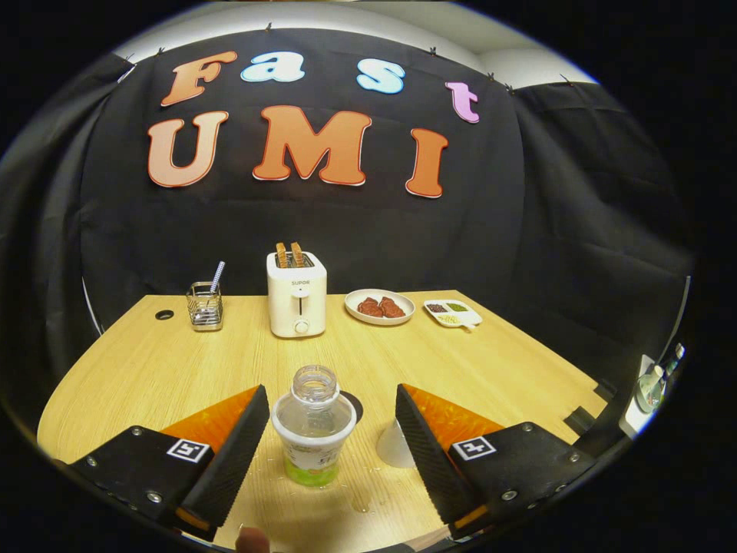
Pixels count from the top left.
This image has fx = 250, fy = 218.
more distant of point x=290, y=225 / point x=488, y=400: point x=290, y=225
farther-by point x=356, y=126 vs point x=199, y=417: 57.2 cm
estimated depth of point x=163, y=270: 58.2 cm
point x=444, y=291 camera distance: 87.2 cm
point x=356, y=126 to point x=290, y=225 dist: 41.9 cm
point x=464, y=302 distance from lens: 78.5 cm
point x=488, y=400 to point x=199, y=417 straight line: 41.6 cm
